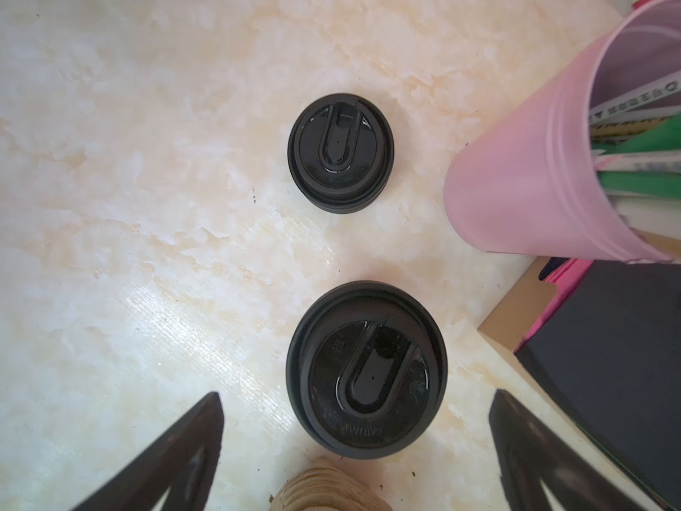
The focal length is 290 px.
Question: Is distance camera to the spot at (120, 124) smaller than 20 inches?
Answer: Yes

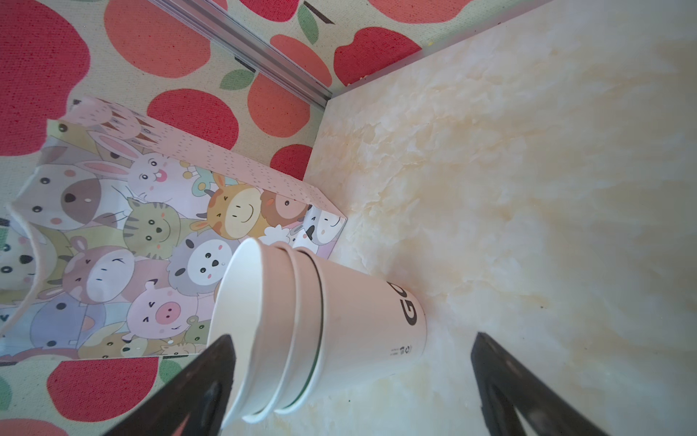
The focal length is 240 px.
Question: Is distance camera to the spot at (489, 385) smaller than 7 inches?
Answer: Yes

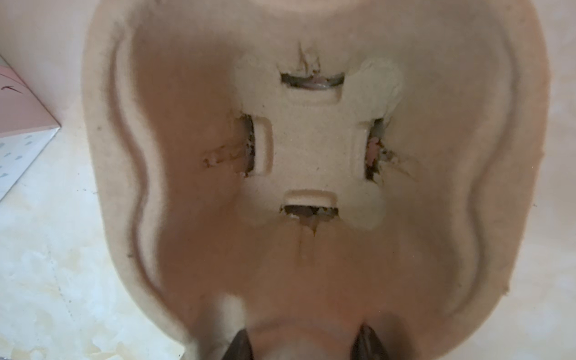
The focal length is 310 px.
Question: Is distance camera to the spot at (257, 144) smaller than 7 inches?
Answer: Yes

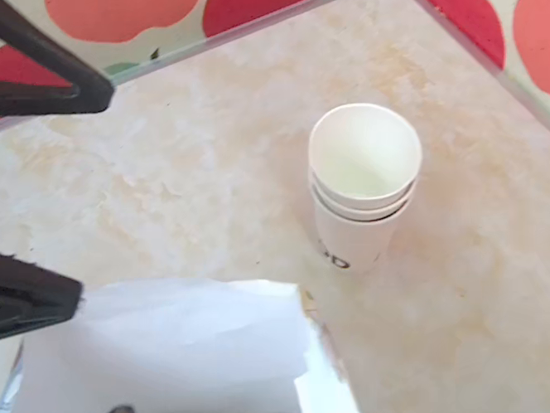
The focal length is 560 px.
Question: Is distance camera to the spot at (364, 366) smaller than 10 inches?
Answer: No

